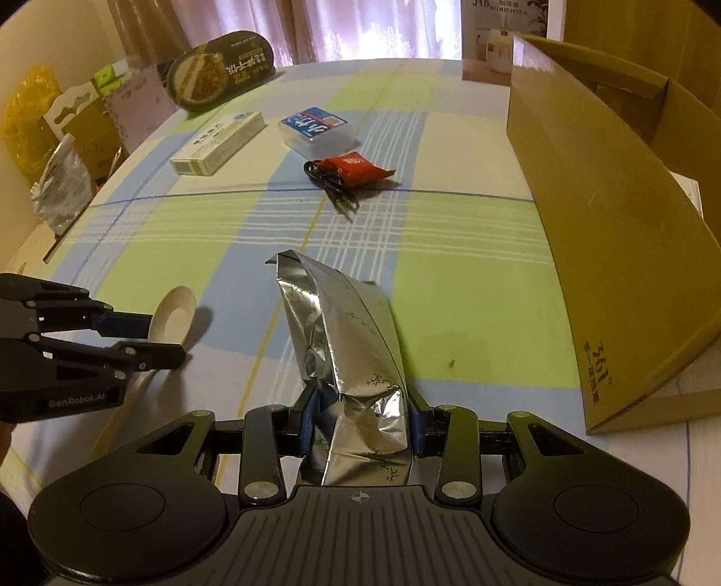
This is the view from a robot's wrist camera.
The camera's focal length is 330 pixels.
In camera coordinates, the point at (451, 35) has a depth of 39 inches.
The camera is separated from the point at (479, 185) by 11 inches.
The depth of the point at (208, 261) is 11 inches.
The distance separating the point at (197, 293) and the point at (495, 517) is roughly 10 inches.
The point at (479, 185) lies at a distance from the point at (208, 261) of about 10 inches.
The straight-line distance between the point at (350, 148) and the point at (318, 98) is 7 inches.
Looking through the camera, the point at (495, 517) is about 2 inches away.
